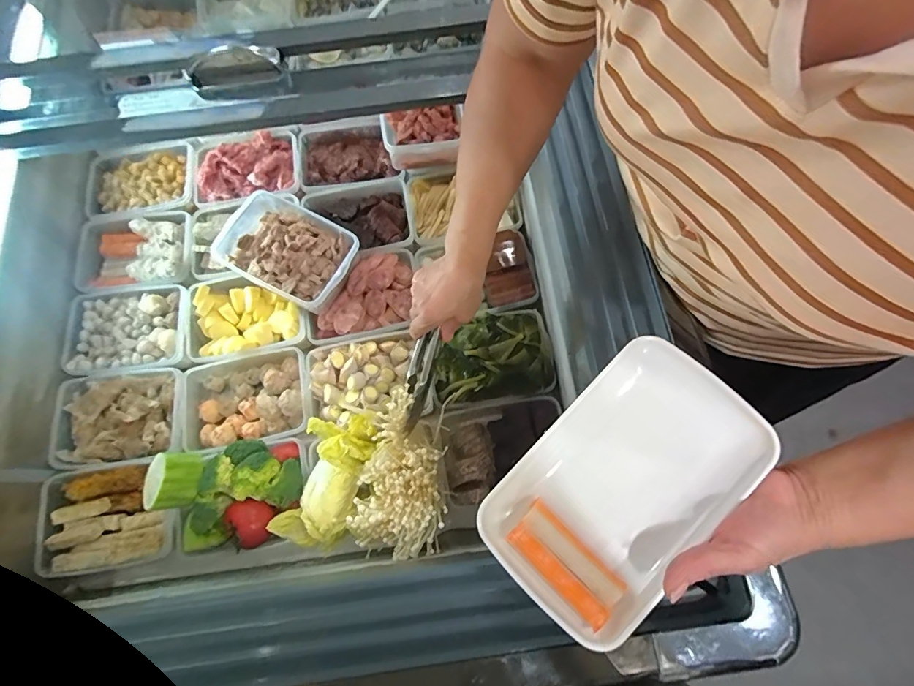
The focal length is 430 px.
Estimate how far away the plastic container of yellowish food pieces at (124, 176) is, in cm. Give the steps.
Endpoints: (86, 187), (192, 172)
Real size ~ 18.1 cm
Size in the image = sqrt((192 - 86)**2 + (187 - 172)**2) = 107 px
Distance from the camera = focal length * real size / size in the image = 430 * 18.1 / 107 = 72.7 cm
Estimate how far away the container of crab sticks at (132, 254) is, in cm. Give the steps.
Endpoints: (76, 258), (185, 246)
Real size ~ 17.9 cm
Size in the image = sqrt((185 - 76)**2 + (258 - 246)**2) = 110 px
Distance from the camera = focal length * real size / size in the image = 430 * 17.9 / 110 = 70.0 cm
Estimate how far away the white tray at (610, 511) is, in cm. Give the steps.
Endpoints: (725, 383), (532, 600)
Real size ~ 22.0 cm
Size in the image = sqrt((725 - 532)**2 + (600 - 383)**2) = 290 px
Distance from the camera = focal length * real size / size in the image = 430 * 22.0 / 290 = 32.6 cm
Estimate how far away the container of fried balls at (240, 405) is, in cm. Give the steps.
Endpoints: (184, 413), (310, 394)
Real size ~ 18.7 cm
Size in the image = sqrt((310 - 184)**2 + (413 - 394)**2) = 127 px
Distance from the camera = focal length * real size / size in the image = 430 * 18.7 / 127 = 63.3 cm
